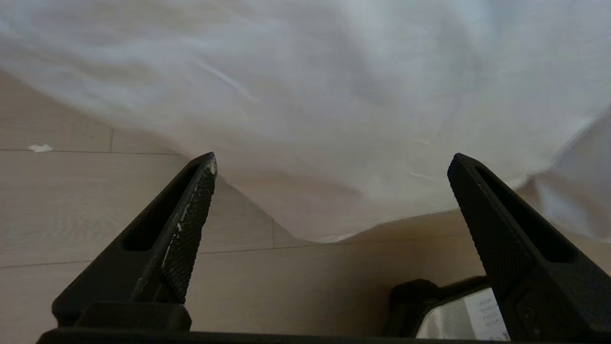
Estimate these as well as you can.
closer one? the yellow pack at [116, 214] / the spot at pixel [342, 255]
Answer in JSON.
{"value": null}
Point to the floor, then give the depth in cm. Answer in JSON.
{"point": [95, 200], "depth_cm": 54}
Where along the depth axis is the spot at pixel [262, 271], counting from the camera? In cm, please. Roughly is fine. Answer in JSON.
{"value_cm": 65}
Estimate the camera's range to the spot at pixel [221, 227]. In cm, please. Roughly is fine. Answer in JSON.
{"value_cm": 67}
